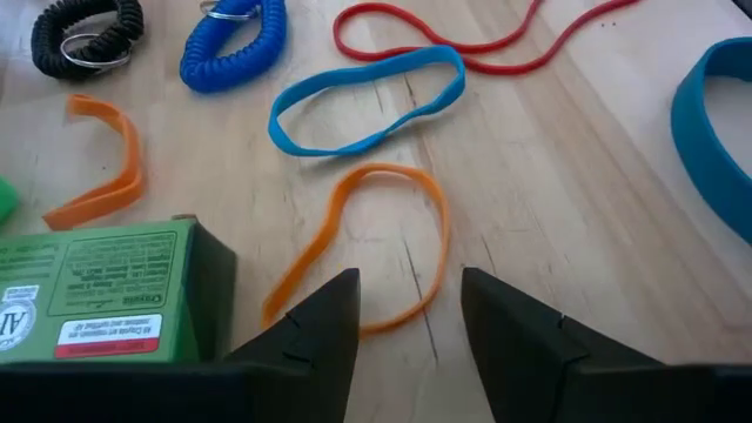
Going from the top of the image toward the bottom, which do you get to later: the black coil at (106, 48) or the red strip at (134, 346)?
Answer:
the red strip
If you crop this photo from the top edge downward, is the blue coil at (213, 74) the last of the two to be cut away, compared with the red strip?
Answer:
no
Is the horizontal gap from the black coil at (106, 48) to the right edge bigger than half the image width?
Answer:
yes
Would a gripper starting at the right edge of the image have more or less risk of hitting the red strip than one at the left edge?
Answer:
less
